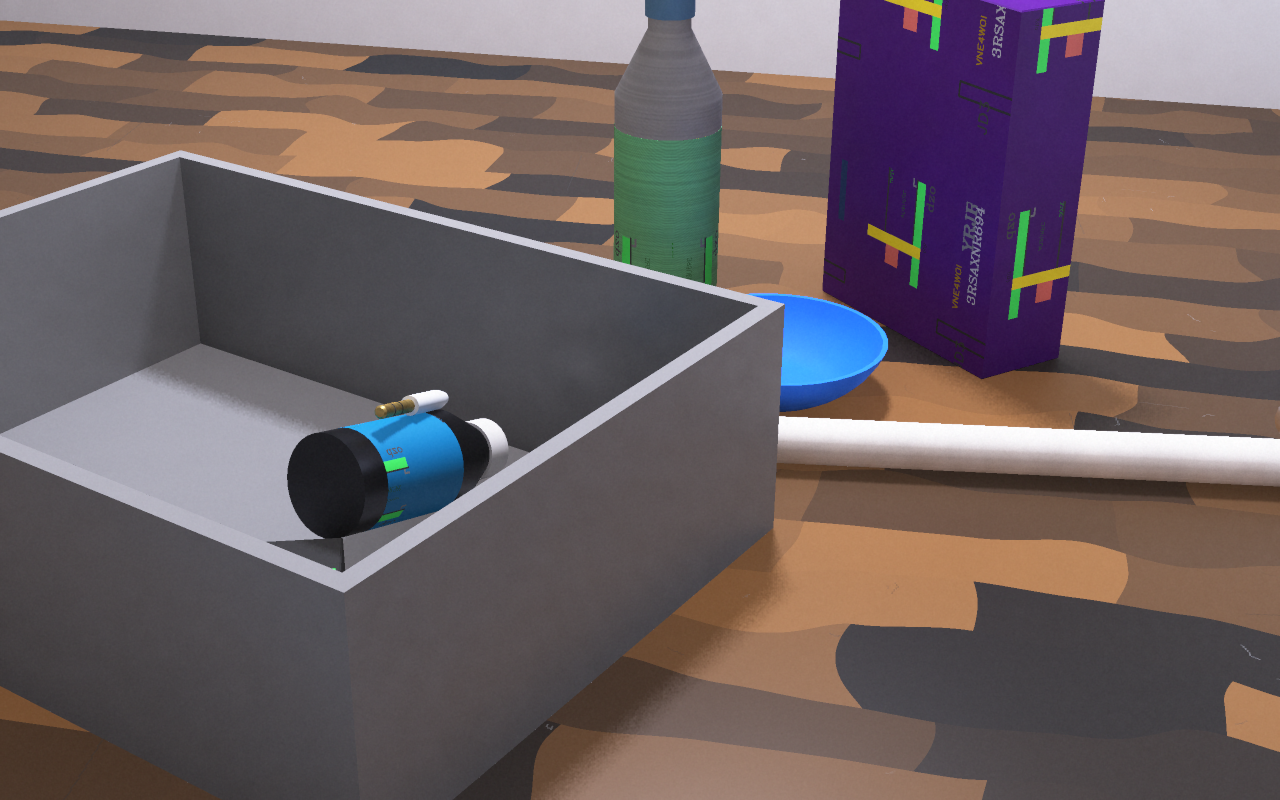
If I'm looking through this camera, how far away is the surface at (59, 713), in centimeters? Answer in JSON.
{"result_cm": 69.9}
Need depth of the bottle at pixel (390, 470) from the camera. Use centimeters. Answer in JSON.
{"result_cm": 77.3}
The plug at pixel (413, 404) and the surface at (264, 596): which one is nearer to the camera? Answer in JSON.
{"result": "surface at (264, 596)"}
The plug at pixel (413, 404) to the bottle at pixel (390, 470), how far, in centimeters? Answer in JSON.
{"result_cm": 4.3}
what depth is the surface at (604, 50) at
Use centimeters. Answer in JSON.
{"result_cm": 162.5}
